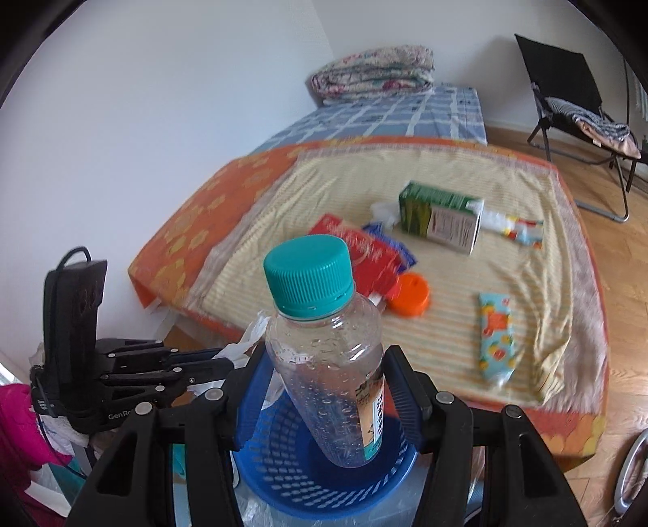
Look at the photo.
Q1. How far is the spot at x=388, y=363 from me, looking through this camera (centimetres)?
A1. 10.3

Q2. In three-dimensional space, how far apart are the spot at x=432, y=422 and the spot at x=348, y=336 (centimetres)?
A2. 4.4

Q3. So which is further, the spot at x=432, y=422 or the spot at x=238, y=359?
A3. spot at x=238, y=359

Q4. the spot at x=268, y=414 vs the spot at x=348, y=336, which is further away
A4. spot at x=268, y=414

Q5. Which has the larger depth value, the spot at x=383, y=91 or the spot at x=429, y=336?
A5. spot at x=383, y=91

